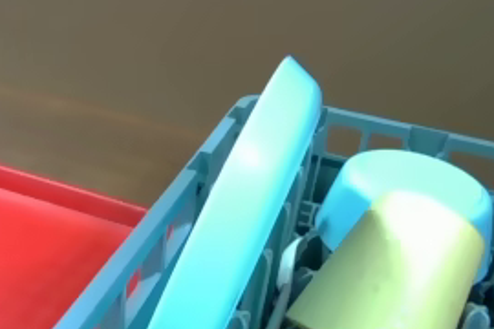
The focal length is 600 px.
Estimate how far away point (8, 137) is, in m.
0.59
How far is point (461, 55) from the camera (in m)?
0.56
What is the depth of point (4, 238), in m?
0.43
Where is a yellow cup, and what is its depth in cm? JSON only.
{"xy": [381, 302], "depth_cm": 26.0}
